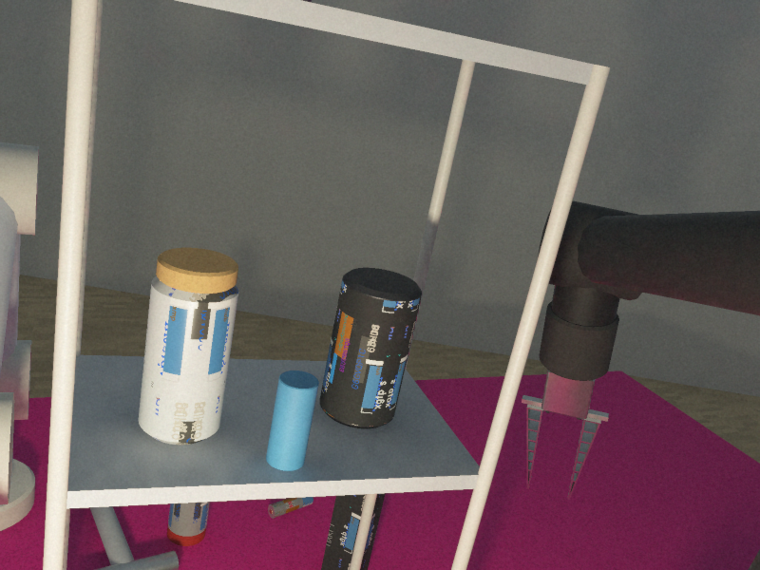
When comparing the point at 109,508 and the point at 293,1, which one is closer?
the point at 293,1

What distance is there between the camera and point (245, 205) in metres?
3.040

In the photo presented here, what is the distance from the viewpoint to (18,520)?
866 millimetres

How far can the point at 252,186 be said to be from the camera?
301.4 centimetres

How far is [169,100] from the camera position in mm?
2886

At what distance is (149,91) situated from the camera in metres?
2.872

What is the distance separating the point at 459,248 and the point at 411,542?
7.354 feet

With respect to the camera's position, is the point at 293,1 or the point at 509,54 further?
the point at 509,54

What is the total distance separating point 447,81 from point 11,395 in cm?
254.0

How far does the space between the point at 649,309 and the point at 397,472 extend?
9.791ft

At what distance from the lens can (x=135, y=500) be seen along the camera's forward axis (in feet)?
1.541

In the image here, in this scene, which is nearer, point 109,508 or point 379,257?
point 109,508

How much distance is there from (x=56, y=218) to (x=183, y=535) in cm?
249.8

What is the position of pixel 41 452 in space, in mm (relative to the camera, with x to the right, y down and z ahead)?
(-477, 236, 1005)

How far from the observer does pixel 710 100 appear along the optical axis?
9.722ft

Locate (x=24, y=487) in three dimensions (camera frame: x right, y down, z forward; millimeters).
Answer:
(-438, 250, 879)

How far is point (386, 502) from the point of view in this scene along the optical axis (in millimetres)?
1053
